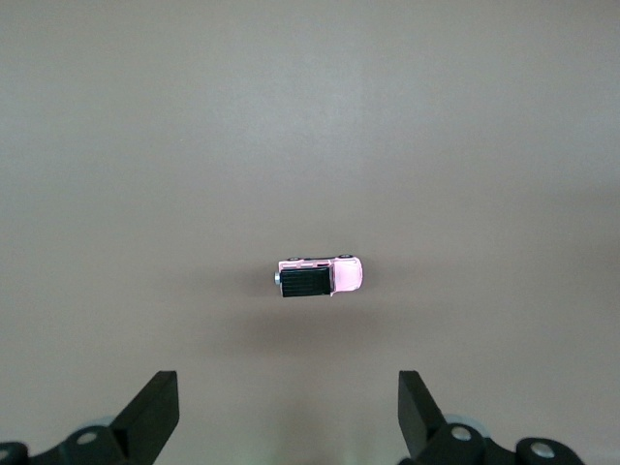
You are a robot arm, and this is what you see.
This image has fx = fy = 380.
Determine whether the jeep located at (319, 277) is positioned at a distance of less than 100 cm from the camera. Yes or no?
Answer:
yes
